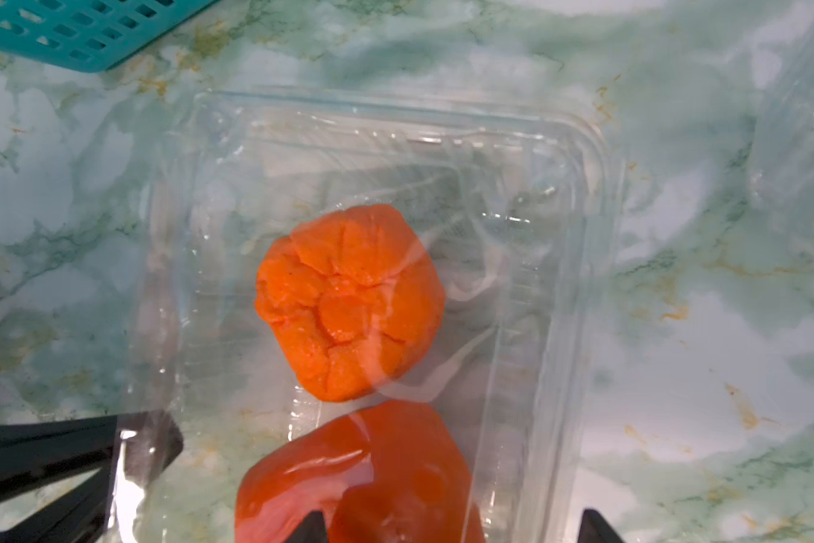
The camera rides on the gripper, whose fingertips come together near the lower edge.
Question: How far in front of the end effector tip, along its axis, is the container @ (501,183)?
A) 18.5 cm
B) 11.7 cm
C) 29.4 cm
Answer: B)

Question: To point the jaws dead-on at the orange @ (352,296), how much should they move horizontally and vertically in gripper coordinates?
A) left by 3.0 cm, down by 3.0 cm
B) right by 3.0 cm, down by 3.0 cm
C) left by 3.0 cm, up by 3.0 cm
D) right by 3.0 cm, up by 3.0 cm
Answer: C)

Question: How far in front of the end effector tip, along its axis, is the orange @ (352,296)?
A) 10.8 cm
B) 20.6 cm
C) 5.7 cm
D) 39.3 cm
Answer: C)

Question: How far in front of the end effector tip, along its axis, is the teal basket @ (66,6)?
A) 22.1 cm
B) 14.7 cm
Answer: B)

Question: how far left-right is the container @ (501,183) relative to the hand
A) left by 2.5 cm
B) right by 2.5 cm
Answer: B)

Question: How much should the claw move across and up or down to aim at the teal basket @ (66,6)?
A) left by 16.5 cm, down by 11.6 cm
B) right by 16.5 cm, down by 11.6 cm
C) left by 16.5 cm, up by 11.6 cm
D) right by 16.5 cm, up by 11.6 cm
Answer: C)

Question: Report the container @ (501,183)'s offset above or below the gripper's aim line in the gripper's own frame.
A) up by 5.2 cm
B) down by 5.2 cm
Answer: A)

